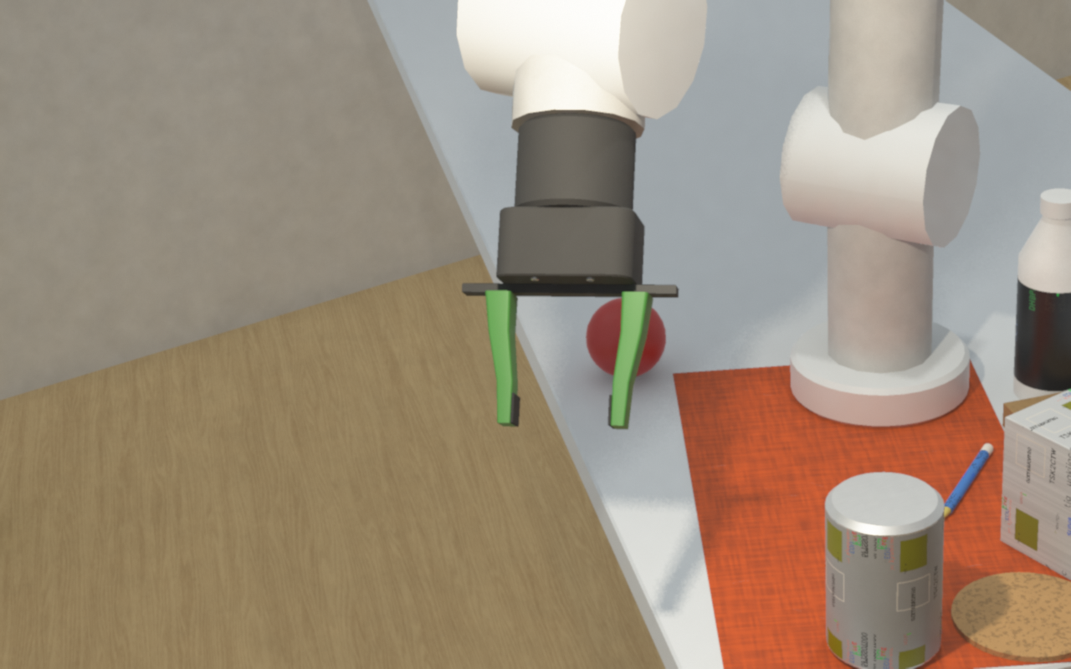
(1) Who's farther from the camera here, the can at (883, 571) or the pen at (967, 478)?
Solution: The pen.
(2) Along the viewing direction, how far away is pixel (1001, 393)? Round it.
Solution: 1.6 meters.
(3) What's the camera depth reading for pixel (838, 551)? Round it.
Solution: 1.3 meters.
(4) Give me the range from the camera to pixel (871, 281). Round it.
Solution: 1.5 meters.
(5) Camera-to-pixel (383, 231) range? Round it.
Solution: 4.1 meters.
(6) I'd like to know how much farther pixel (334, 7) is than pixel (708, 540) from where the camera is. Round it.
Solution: 2.4 meters.
